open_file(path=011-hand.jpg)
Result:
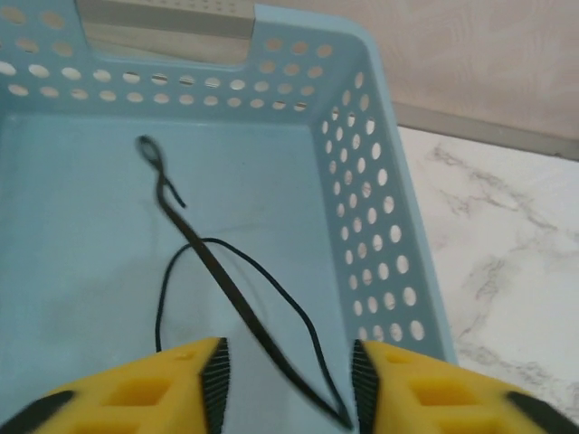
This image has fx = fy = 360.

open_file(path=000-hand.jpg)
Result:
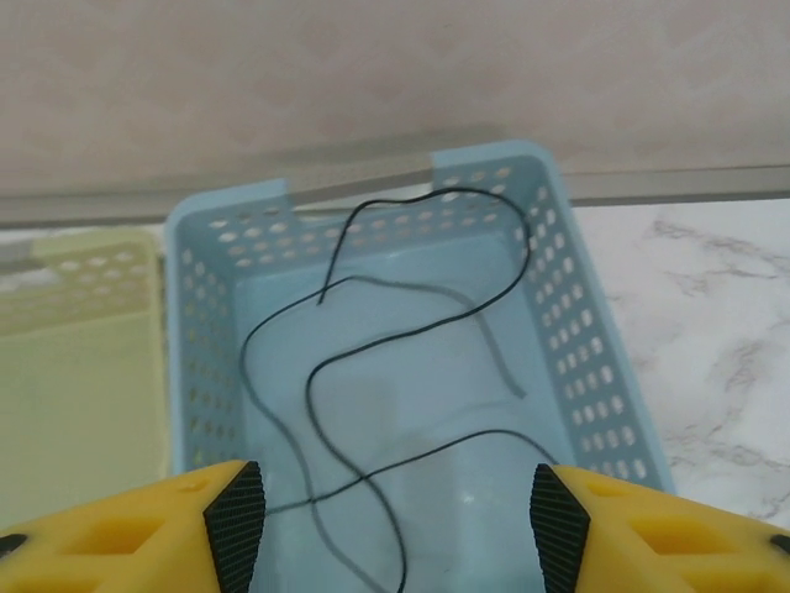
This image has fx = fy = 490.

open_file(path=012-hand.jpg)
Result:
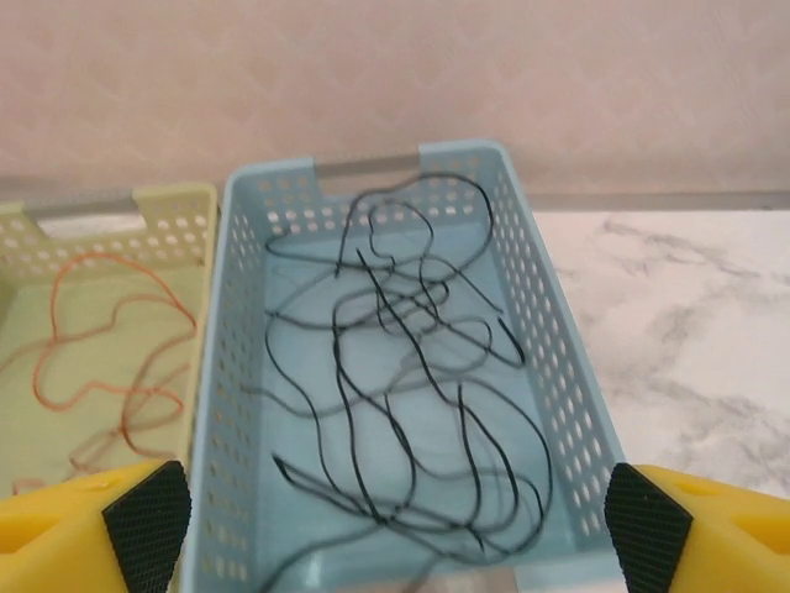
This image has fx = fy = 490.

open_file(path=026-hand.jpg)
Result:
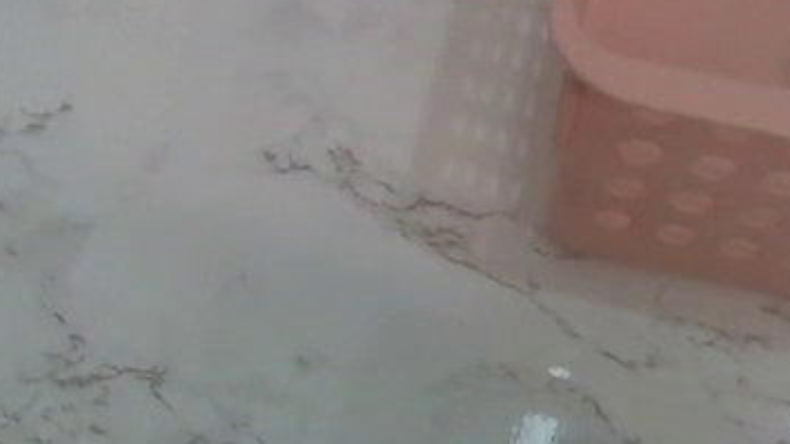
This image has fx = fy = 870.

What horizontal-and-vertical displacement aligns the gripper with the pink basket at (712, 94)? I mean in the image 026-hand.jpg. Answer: 5.6 centimeters to the right and 0.4 centimeters up, then it's aligned.
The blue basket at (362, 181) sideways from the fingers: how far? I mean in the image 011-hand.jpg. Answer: 3.9 centimeters to the right, approximately.
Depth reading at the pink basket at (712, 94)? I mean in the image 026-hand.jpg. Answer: Somewhere near 15.0 centimeters.
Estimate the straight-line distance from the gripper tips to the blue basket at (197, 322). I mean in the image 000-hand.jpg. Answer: 19.7 centimeters, roughly.
